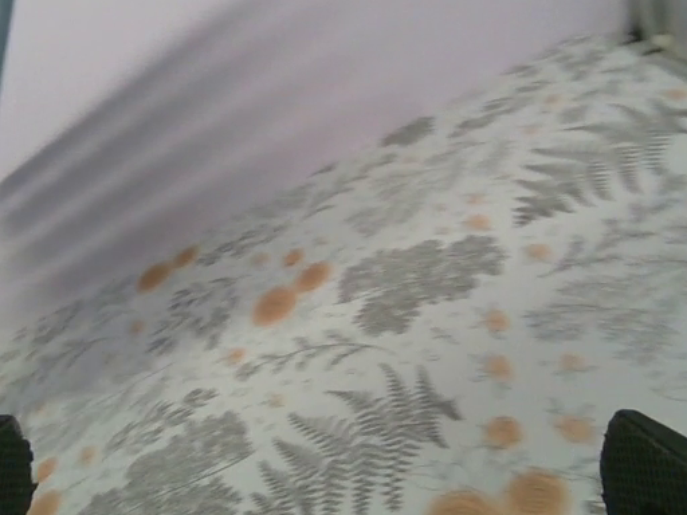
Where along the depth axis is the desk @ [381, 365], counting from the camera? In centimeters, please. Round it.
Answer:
40 cm.
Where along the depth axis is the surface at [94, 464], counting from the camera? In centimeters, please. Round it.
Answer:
44 cm.
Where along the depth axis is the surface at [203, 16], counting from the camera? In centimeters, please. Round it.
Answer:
48 cm.
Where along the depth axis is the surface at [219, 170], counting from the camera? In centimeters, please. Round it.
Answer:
58 cm.
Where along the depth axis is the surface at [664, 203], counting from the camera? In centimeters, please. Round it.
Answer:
39 cm.
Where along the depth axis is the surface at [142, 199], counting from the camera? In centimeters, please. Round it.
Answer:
58 cm.
